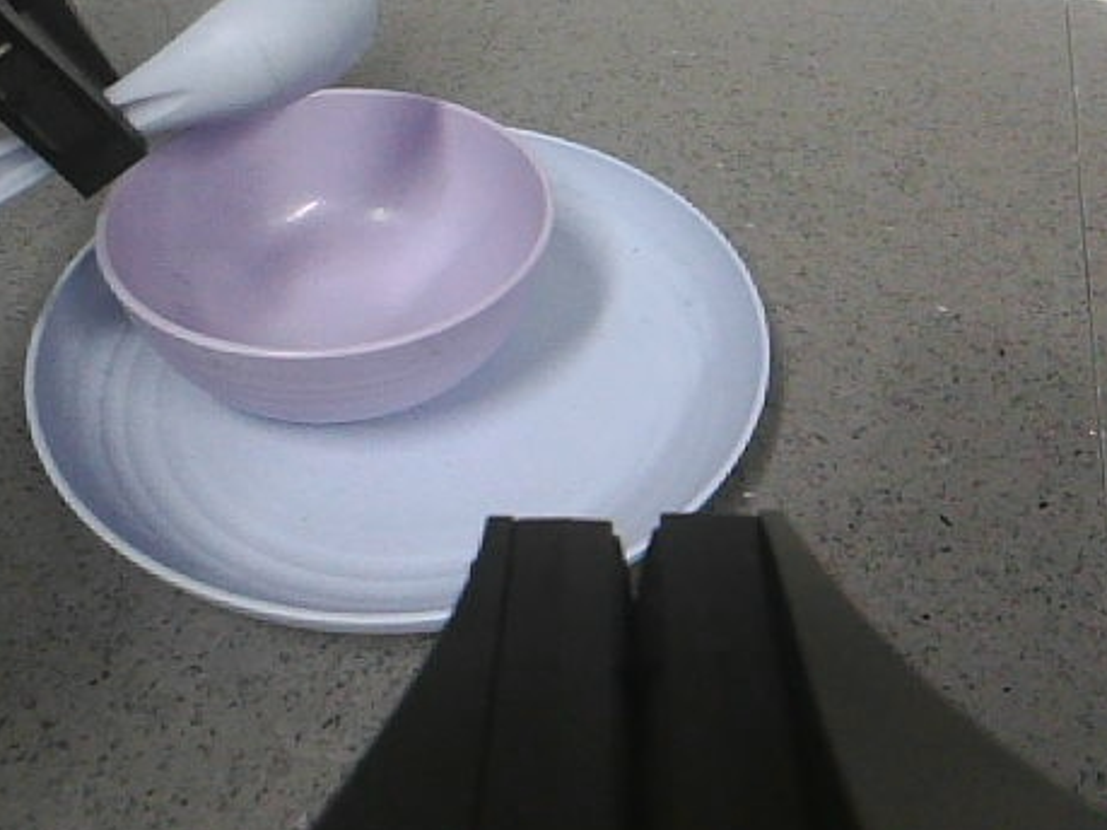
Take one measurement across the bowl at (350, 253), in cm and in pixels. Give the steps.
Actual size ≈ 12.3 cm
Edges: (131, 316), (549, 197)
Size in pixels = √((549 − 131)² + (316 − 197)²) = 435 px
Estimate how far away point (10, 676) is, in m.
0.298
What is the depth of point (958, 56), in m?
0.581
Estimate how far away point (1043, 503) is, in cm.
36.7
